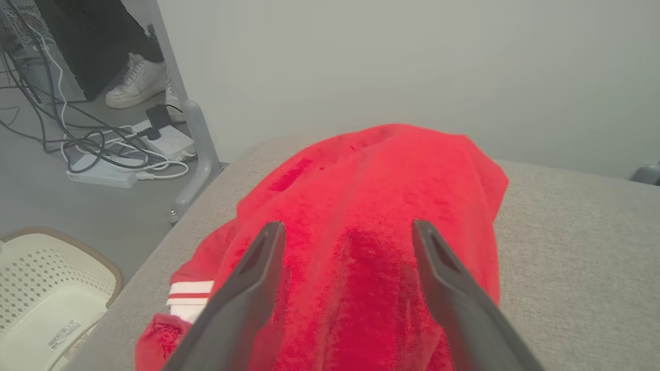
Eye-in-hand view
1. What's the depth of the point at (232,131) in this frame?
29.7 in
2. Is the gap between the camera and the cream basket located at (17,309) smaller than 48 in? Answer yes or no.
Yes
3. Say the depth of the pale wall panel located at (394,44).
21.2 in
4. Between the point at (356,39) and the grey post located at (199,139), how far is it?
17.7 in
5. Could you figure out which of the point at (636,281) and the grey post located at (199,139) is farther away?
The grey post located at (199,139)
